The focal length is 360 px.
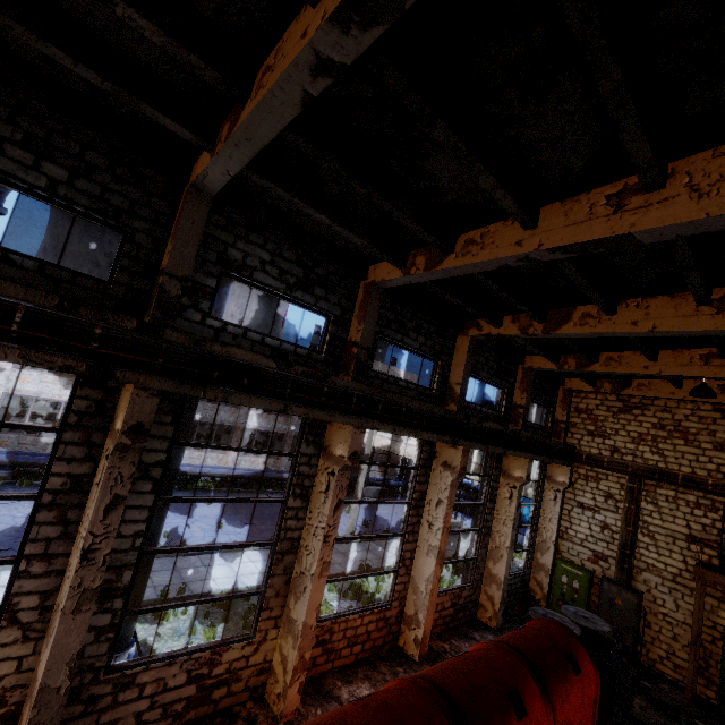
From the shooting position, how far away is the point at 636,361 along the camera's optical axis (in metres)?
12.3

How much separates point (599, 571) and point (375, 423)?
13.8m

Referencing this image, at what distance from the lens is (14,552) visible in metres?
12.4

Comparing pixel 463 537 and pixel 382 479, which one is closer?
pixel 463 537

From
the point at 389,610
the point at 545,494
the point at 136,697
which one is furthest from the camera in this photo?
the point at 545,494

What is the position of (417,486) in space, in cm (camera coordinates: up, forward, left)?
(-393, 1148, -174)

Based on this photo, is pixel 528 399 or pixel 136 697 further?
pixel 528 399

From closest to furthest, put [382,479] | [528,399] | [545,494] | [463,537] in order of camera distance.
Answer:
[528,399] < [545,494] < [463,537] < [382,479]

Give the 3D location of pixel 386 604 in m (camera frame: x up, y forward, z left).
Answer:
(-7.24, 10.85, -0.73)

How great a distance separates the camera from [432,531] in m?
11.3

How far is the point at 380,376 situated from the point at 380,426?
5.71 feet

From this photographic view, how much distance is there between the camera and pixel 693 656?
38.9ft

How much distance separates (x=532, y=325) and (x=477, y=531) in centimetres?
856

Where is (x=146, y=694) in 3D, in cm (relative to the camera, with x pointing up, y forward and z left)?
(-623, 680, 405)

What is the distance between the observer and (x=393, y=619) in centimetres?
1103

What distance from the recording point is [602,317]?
9.23 meters

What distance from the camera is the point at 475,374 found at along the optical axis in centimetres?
1327

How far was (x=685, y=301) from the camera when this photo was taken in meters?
8.05

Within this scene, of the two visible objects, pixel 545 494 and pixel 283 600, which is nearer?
pixel 283 600

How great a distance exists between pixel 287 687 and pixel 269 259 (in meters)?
9.32

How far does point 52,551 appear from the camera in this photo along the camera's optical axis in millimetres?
5840

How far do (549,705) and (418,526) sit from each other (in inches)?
193

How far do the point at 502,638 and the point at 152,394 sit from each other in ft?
33.2
